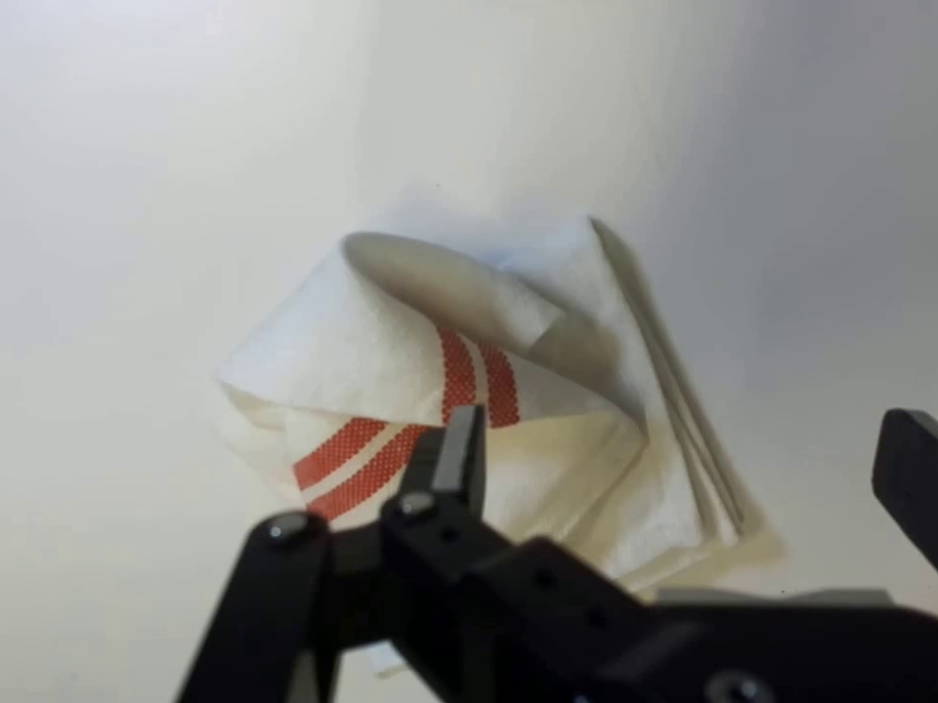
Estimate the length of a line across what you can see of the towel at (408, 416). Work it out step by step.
Real size ≈ 18.9 cm
Edge pixels: (221, 427), (684, 400)
Size in pixels = sqrt((684 - 221)^2 + (427 - 400)^2) = 464 px
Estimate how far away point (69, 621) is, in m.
0.357
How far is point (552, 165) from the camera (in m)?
0.251
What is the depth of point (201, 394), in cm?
30.2
